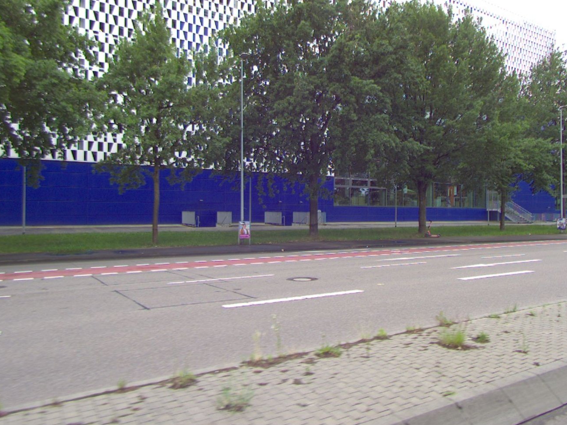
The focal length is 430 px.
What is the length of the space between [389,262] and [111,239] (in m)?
15.2

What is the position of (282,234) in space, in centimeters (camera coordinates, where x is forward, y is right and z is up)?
(2640, -4, -128)

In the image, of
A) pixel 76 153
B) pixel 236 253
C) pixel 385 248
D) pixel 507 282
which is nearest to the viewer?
pixel 507 282

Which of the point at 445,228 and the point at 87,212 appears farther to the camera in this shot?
the point at 445,228

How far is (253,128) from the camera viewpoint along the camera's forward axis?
82.2 feet

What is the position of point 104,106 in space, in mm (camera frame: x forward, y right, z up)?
(19148, -7973, 4541)

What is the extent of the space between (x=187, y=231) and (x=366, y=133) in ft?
40.8

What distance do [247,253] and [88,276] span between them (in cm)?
759

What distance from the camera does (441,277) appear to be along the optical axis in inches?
387

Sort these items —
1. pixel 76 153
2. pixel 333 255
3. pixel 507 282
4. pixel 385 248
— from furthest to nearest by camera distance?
pixel 76 153
pixel 385 248
pixel 333 255
pixel 507 282

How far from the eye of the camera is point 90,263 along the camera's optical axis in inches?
549

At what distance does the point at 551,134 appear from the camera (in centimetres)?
4060

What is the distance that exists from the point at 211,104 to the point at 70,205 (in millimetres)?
18132

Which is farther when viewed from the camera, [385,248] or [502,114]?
[502,114]

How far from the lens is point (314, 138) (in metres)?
24.6

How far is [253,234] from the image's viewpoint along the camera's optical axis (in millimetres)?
26465

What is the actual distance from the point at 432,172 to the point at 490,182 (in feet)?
16.9

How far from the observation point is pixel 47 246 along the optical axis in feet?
63.6

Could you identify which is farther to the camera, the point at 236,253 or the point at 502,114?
the point at 502,114

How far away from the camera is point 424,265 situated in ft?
41.3

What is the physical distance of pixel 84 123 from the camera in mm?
17577

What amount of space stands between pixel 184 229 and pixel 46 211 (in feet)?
38.9

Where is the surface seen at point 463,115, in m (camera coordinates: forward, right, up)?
(26.80, 11.36, 5.86)
